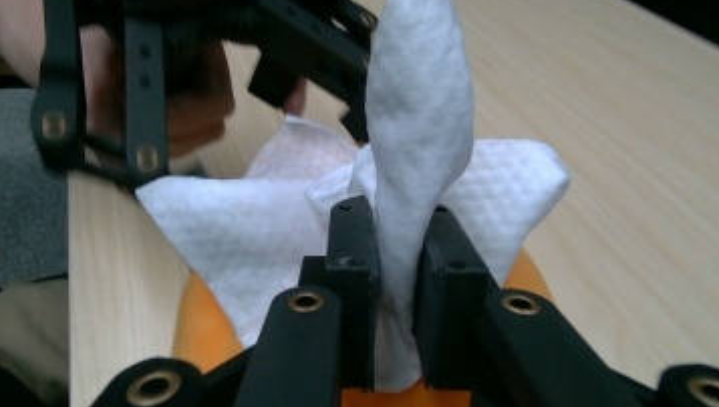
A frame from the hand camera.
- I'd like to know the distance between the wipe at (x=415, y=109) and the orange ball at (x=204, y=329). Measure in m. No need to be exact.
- About 0.07 m.
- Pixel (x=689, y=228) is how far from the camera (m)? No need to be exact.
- 0.28 m from the camera.
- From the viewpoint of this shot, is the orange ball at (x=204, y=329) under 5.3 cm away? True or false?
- false
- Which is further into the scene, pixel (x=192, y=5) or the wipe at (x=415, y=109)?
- My answer is pixel (x=192, y=5).
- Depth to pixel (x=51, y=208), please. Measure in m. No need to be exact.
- That's 1.10 m.
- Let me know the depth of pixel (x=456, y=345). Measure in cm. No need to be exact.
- Around 7 cm.
